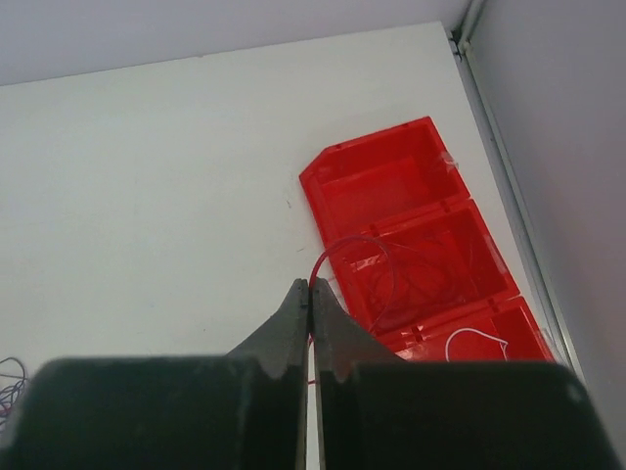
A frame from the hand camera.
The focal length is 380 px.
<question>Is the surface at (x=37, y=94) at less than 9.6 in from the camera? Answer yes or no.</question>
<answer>no</answer>
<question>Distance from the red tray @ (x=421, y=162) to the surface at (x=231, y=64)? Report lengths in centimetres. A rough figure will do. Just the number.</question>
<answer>34</answer>
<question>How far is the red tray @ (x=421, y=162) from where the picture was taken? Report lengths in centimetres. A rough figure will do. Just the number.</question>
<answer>52</answer>
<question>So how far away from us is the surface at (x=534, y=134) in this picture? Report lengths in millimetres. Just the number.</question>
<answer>518</answer>
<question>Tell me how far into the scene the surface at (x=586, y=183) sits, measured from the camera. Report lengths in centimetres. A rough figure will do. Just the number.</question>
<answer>44</answer>
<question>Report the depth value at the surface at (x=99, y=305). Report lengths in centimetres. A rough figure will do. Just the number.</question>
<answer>50</answer>
